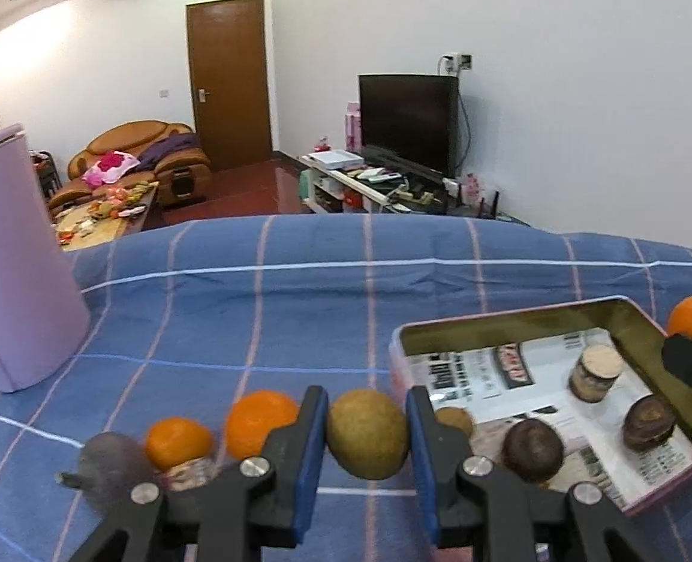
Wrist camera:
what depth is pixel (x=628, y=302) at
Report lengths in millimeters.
228 millimeters
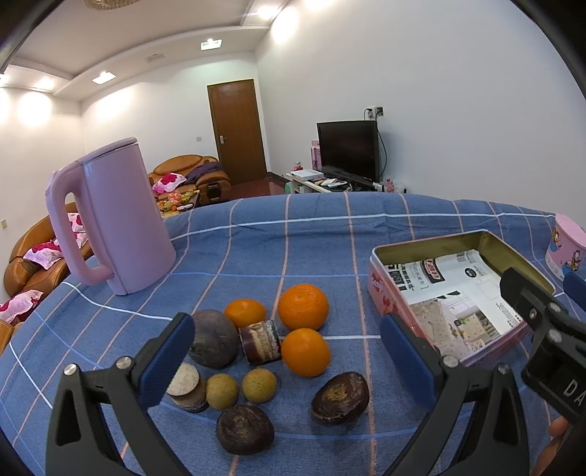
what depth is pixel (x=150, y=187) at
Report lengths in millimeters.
297 millimeters
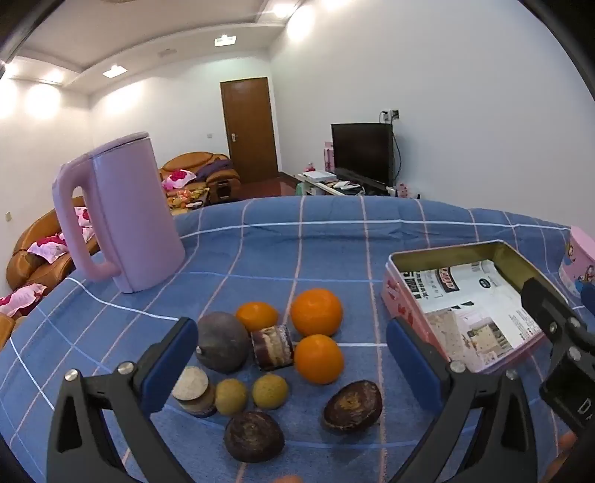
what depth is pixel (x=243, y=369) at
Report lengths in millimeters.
173 millimeters
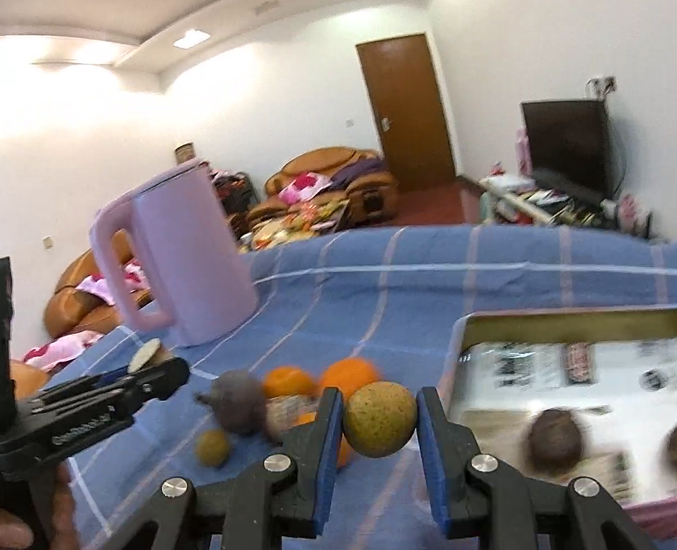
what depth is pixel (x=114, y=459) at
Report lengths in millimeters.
239 millimeters
